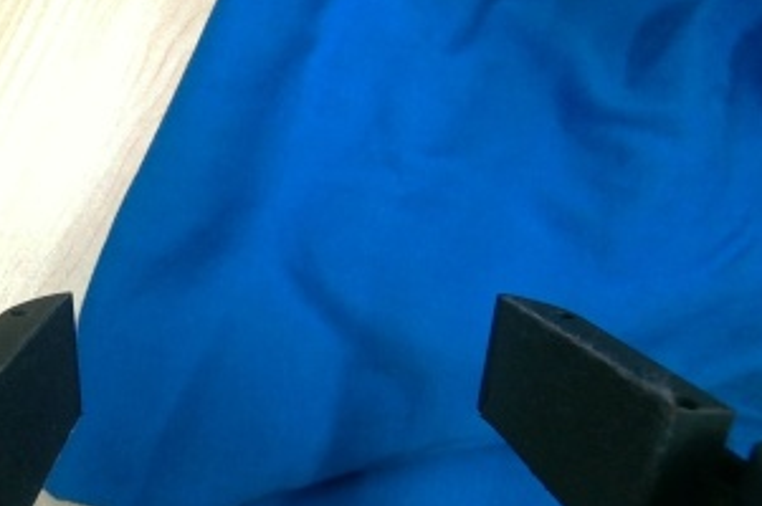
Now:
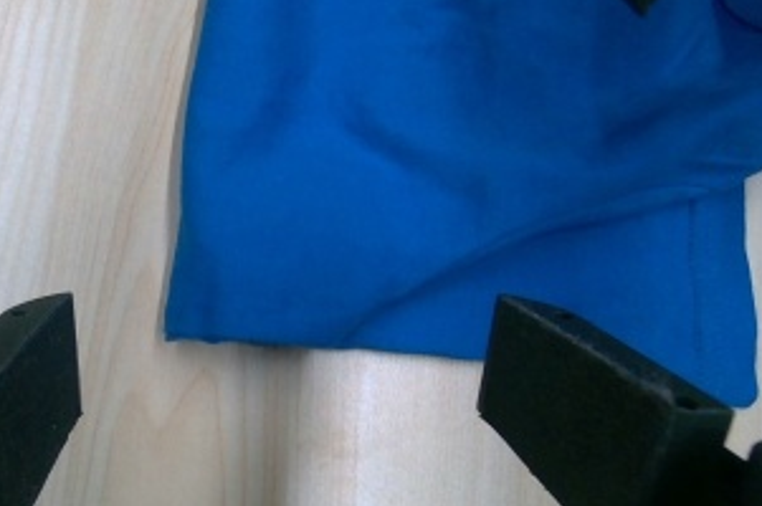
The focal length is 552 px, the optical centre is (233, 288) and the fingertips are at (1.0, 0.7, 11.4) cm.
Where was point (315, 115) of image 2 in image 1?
[253, 252]
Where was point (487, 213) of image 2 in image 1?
[417, 413]
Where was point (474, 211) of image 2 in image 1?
[402, 407]
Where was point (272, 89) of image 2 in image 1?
[209, 216]
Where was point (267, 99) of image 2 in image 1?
[202, 224]
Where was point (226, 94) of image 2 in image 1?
[156, 213]
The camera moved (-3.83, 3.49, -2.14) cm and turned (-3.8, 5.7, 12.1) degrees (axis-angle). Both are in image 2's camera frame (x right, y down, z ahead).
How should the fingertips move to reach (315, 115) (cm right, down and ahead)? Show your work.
Match in image 1: (253, 252)
Lens distortion: small
Without the rotation = (253, 252) rotated by (3.8, -5.7, -12.1) degrees = (186, 218)
Parallax in x = 186 − 315 = -129 px
Pixels from centre = 186 − 233 = -47 px
Depth = (focal length × move right − pixels from centre × move ahead) / parallax = (552 × (-3.83) − (-47) × (-2.14)) / (-129) = (-2114.16 − 100.58) / (-129) = -2214.74 / (-129) = 17.2 cm
Right of the camera = (x − centre x) × depth / focal length = (315 − 233) × 17.2 / 552 = 2.6 cm
Down from the camera = (y − centre y) × depth / focal length = (115 − 288) × 17.2 / 552 = -5.4 cm
From the fingertips = (right, down, depth) − fingertips = (2.6, -5.4, 17.2) − (1.0, 0.7, 11.4) = (1.6, -6.1, 5.8) cm
Between the fingers? no
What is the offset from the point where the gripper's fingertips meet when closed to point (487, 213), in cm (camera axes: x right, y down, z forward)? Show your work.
Match in image 1: (417, 413)
Lens distortion: small
Without the rotation = (417, 413) rotated by (3.8, -5.7, -12.1) degrees = (374, 338)
Parallax in y = 338 − 213 = 125 px
Pixels from centre = 338 − 288 = 50 px
Depth = (focal length × move down − pixels from centre × move ahead) / parallax = (552 × 3.49 − 50 × (-2.14)) / 125 = (1926.48 − (-107)) / 125 = 2033.48 / 125 = 16.3 cm
Right of the camera = (x − centre x) × depth / focal length = (487 − 233) × 16.3 / 552 = 7.5 cm
Down from the camera = (y − centre y) × depth / focal length = (213 − 288) × 16.3 / 552 = -2.2 cm
From the fingertips = (right, down, depth) − fingertips = (7.5, -2.2, 16.3) − (1.0, 0.7, 11.4) = (6.5, -2.9, 4.9) cm
Between the fingers? no
